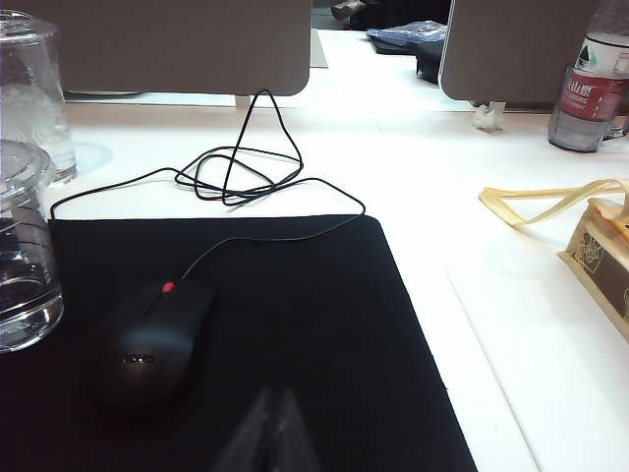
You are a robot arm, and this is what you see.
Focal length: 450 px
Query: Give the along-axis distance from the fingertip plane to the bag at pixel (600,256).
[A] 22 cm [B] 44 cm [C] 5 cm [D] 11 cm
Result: A
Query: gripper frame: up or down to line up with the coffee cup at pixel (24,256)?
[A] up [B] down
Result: B
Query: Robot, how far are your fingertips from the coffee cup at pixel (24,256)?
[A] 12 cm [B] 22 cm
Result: B
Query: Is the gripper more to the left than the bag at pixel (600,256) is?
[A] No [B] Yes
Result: B
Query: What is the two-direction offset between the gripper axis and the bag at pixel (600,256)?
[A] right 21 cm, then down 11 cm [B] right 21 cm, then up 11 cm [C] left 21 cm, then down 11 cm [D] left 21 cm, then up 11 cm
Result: A
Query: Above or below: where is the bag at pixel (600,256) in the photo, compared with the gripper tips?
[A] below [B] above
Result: B
